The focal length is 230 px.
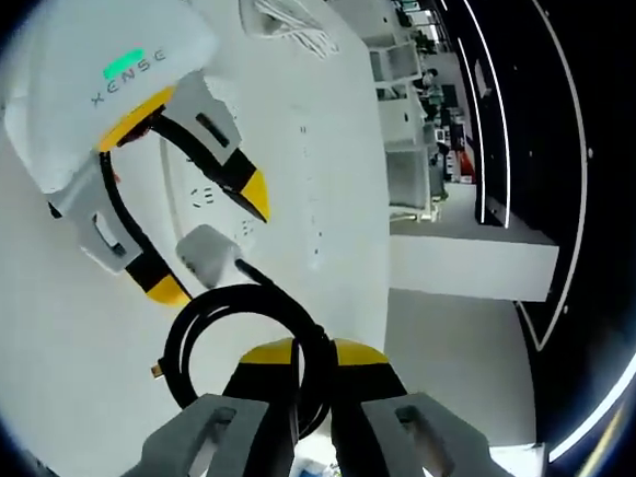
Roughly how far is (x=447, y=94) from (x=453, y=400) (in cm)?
515.0

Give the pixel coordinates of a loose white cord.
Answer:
(296,18)

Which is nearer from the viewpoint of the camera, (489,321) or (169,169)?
(169,169)

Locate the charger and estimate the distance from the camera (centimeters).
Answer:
[206, 255], 14.1 centimeters

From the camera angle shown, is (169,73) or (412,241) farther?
(412,241)

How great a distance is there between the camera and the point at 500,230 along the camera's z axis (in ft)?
7.055

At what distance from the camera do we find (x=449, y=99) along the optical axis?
11.631 ft

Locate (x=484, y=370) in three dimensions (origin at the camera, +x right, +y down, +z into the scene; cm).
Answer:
(186.9, 146.6, 176.7)

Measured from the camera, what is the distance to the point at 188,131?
0.098 metres

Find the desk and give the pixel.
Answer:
[33, 395]

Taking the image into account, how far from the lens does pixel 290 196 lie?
368 millimetres

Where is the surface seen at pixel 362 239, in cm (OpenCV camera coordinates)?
(13.3, 0.1, 67.8)

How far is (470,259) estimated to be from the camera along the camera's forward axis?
2107 mm

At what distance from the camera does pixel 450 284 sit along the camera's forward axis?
228.4 cm

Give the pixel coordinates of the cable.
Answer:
(192,340)

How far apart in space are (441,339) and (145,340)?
3.003 m

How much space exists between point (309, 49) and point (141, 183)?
0.430 meters

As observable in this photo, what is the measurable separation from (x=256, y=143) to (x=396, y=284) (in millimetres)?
2619

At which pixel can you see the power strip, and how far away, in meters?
(201,198), 0.213 meters

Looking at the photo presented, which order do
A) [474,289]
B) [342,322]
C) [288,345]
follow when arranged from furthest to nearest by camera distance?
[474,289] → [342,322] → [288,345]

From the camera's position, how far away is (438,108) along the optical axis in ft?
12.275

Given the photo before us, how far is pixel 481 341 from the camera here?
84.18 inches
